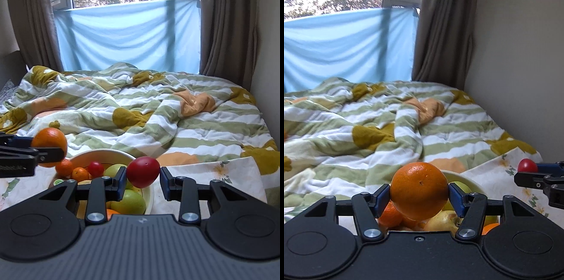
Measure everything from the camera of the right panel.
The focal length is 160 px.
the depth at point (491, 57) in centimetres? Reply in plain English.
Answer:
The camera's distance to point (491, 57) comes out to 94.0 cm.
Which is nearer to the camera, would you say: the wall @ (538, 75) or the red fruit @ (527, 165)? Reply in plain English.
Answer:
In the comparison between the wall @ (538, 75) and the red fruit @ (527, 165), the closer to the camera is the red fruit.
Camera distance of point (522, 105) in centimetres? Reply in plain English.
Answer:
Point (522, 105) lies at roughly 81.2 cm from the camera.
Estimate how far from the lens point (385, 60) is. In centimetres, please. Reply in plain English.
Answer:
In this image, the depth of point (385, 60) is roughly 119.4 cm.
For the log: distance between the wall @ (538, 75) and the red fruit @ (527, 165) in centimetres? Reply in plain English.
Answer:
The red fruit @ (527, 165) lies at a distance from the wall @ (538, 75) of about 80.3 cm.
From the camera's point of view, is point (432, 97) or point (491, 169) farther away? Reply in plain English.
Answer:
Given point (491, 169) and point (432, 97), the farther one from the lens is point (432, 97).
